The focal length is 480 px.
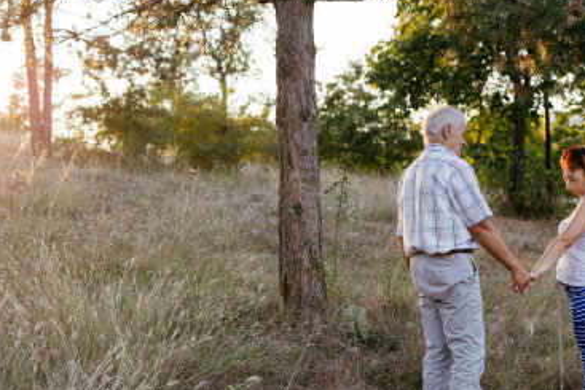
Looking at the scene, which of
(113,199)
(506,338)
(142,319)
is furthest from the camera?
(113,199)

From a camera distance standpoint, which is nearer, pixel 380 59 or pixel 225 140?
pixel 380 59

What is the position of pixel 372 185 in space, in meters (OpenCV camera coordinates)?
(2.09, -0.24, 12.52)

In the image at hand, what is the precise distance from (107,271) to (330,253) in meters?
3.10

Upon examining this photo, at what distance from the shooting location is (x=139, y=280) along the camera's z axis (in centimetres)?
473

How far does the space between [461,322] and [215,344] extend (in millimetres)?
1812

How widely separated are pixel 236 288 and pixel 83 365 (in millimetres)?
1921

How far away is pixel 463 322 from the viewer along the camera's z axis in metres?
2.70

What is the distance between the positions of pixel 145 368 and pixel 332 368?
1.35 metres

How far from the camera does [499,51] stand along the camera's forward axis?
4818mm

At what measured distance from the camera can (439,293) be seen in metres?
2.72

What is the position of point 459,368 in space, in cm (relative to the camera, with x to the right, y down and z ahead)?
(95, 98, 269)

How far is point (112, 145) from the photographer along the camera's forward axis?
1480cm

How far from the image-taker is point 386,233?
8.49 meters

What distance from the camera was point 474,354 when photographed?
8.85ft

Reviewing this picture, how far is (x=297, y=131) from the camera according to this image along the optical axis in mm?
4222

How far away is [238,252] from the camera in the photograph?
645 cm

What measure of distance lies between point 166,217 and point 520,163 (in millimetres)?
8880

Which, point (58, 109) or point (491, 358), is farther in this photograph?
point (58, 109)

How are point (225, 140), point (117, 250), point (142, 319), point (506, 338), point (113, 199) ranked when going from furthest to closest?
1. point (225, 140)
2. point (113, 199)
3. point (117, 250)
4. point (506, 338)
5. point (142, 319)

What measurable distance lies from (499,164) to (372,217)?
14.6 ft

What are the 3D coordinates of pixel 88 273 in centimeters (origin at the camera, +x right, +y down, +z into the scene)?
(-203, 78, 484)
